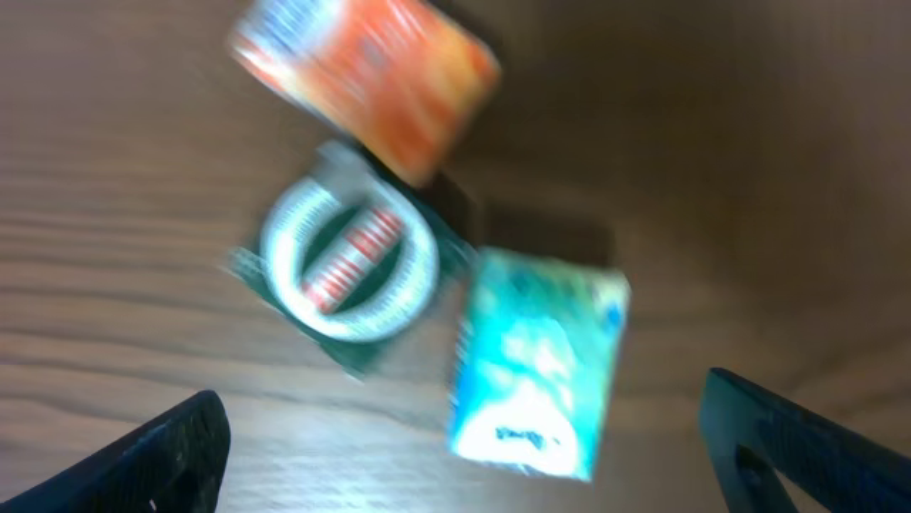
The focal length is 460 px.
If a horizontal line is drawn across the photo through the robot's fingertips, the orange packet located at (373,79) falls above it.
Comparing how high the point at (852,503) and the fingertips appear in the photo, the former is lower.
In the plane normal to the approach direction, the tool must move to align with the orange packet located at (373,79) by 2.3 centimetres left and 6.2 centimetres up.
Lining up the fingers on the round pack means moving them 3.5 centimetres left and 0.3 centimetres up.
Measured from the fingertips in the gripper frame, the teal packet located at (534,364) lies 2.8 centimetres right, 3.0 centimetres down and 5.8 centimetres forward.
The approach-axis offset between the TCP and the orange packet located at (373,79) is 7.2 centimetres.
